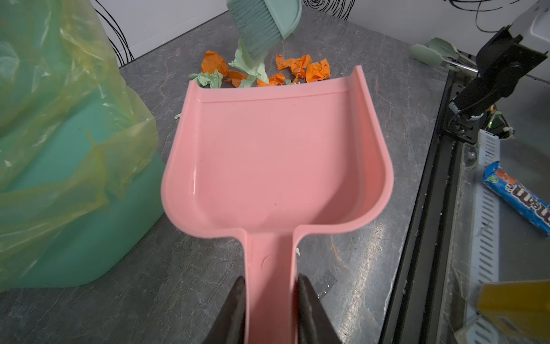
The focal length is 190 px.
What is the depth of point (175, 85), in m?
0.455
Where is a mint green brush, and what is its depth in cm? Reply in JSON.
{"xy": [266, 19], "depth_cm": 33.2}
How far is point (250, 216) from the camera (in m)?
0.132
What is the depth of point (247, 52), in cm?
35.6
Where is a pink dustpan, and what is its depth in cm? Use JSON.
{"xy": [279, 170], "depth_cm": 14.2}
